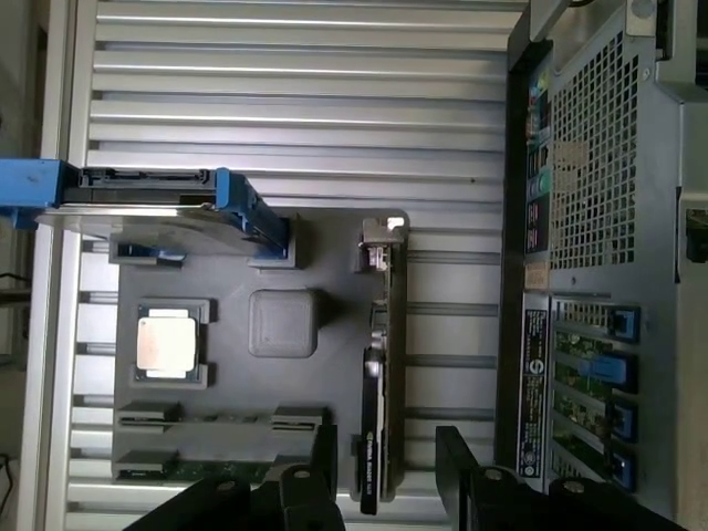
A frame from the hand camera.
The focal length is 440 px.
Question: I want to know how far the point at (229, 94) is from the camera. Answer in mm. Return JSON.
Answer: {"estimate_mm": 342}

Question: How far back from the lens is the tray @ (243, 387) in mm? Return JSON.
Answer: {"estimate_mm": 322}

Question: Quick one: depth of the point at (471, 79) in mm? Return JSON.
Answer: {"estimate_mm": 339}

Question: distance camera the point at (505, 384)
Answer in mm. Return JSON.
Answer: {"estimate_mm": 311}

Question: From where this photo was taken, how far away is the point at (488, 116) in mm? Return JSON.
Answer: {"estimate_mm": 339}

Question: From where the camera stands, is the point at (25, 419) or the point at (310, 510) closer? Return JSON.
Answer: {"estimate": "point at (310, 510)"}

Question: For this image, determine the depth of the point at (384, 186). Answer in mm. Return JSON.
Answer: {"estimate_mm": 337}

